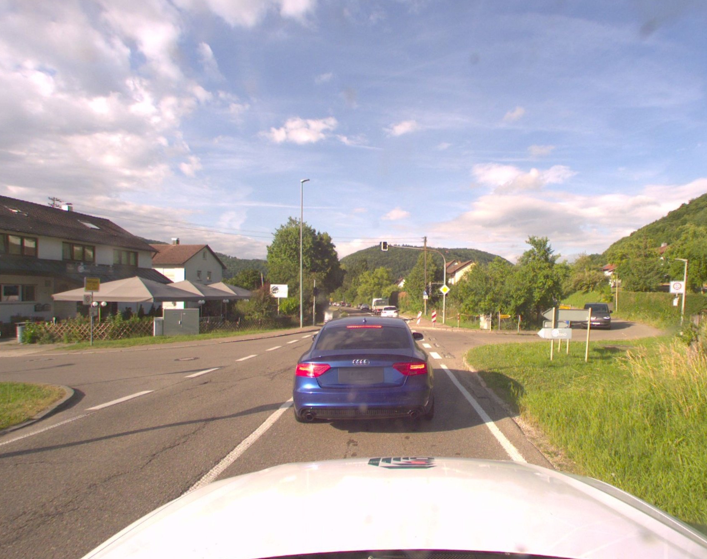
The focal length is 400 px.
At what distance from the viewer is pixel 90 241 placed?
117 feet

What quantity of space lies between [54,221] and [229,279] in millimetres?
14668

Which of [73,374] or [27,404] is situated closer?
[27,404]

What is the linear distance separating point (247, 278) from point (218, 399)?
44.7m

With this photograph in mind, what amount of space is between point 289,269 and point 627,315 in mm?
41517

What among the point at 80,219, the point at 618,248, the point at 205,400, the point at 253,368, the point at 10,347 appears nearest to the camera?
the point at 205,400

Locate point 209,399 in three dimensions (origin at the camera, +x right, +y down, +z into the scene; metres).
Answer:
(-2.44, 2.06, 7.19)

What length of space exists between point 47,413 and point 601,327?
31.8 meters

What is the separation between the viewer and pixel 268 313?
29.9m

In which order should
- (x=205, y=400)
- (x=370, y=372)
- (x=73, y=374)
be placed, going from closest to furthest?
(x=370, y=372) < (x=205, y=400) < (x=73, y=374)

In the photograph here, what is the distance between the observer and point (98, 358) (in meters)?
16.7

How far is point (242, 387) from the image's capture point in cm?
826

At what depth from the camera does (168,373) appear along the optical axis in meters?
10.8

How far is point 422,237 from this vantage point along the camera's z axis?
5122 cm

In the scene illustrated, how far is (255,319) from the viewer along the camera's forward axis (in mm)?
32008

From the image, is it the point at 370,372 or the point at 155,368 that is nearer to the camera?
the point at 370,372

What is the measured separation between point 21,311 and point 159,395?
98.5ft

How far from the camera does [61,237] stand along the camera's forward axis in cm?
3324

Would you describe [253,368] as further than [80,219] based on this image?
No

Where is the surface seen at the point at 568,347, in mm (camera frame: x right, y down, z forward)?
(8474, 2605, 14877)

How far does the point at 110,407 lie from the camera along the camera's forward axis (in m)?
6.96

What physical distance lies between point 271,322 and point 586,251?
67.9m

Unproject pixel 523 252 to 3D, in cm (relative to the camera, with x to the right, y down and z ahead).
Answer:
(1248, -193, 2831)
